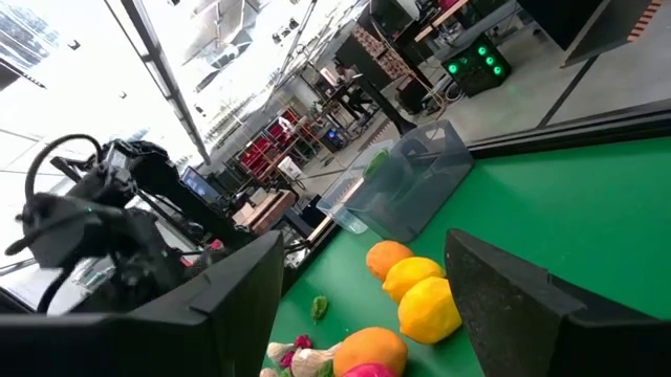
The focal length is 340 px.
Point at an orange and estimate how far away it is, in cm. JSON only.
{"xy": [390, 251], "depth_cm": 44.5}
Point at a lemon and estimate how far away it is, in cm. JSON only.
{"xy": [430, 319], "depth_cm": 30.9}
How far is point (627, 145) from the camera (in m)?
0.337
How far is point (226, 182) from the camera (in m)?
4.597
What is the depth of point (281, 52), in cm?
470.5
